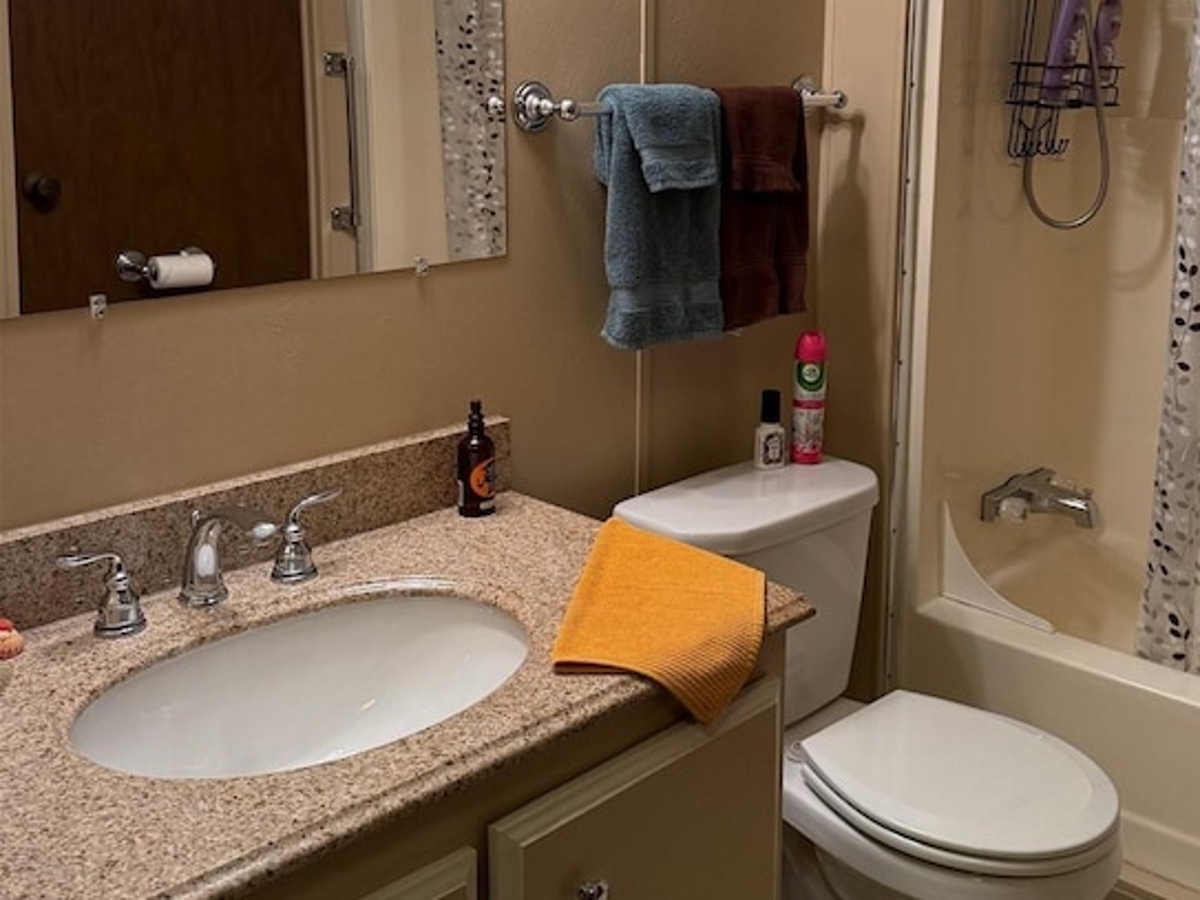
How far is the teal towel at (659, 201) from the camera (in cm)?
194.0
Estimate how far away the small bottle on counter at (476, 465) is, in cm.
177.5
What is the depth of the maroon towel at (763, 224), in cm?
206.8
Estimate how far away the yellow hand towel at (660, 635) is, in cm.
143.9
